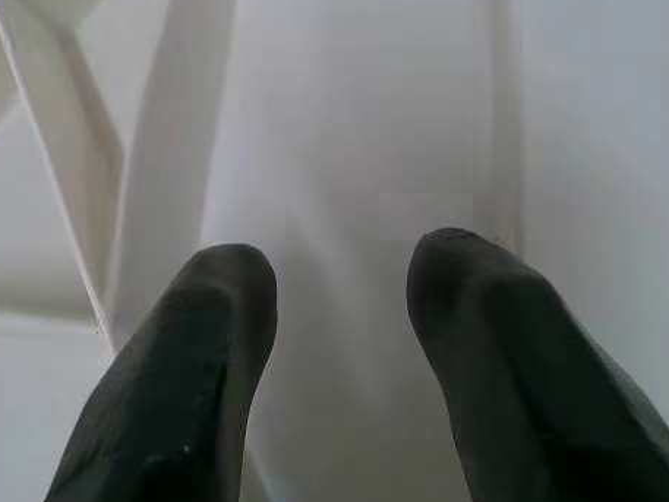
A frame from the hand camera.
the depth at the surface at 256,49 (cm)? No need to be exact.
16 cm
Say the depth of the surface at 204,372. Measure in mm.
63 mm
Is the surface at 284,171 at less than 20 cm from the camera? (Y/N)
Y
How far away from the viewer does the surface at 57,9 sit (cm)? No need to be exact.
16 cm
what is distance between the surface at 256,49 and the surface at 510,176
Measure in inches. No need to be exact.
3 in
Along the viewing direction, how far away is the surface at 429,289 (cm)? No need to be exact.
9 cm
